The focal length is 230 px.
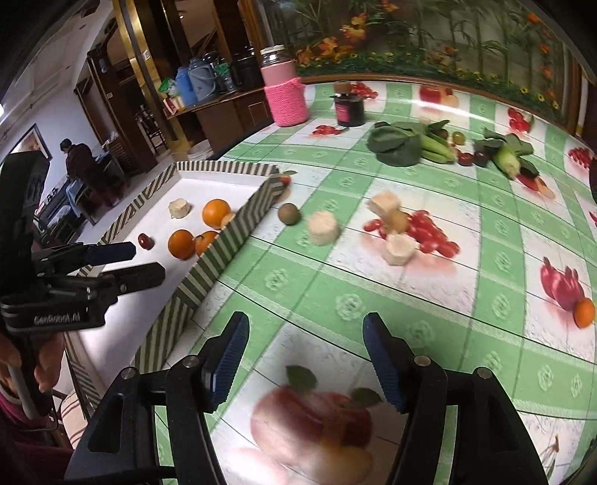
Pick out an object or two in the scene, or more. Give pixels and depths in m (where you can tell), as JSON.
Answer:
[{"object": "small orange", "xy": [584, 312]}, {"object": "green counter", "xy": [466, 261], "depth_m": 0.168}, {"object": "brown kiwi-like fruit", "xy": [289, 215], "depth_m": 0.226}]

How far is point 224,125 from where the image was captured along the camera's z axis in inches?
51.85

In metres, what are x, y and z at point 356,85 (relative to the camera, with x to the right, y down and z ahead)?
(0.123, -0.410, 0.428)

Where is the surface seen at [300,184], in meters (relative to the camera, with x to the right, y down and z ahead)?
(-0.005, -0.092, 0.281)

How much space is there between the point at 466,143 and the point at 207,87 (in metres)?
1.542

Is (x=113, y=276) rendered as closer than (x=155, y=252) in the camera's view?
Yes

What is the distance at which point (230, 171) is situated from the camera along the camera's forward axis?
289 millimetres

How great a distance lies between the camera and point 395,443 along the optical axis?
0.329 feet

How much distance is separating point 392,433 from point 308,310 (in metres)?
0.111

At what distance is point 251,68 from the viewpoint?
1.006m

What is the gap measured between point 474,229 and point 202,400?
0.254 metres

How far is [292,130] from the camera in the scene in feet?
1.360

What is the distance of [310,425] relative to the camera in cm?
12.0

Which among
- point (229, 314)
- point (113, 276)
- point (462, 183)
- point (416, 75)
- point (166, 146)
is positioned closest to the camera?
point (113, 276)

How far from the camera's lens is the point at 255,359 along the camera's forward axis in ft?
0.512

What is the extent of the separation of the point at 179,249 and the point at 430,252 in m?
0.248

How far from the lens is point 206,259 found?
0.616 feet

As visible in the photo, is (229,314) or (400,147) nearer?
(229,314)
